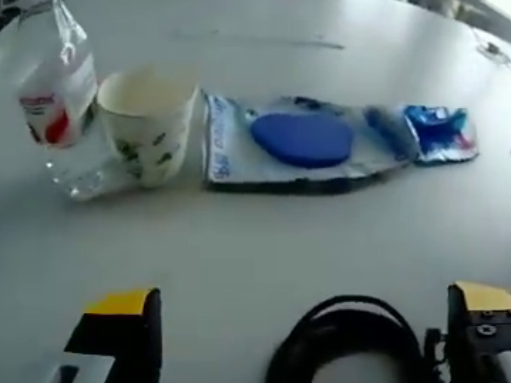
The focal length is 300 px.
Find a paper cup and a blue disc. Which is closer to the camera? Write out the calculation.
Paper cup: at (144, 104), depth ≈ 19.8 cm
Blue disc: at (309, 140), depth ≈ 29.8 cm
Compare the depths: 19.8 < 29.8
Answer: paper cup
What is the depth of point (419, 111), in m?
0.358
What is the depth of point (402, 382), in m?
0.159
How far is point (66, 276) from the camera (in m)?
0.157
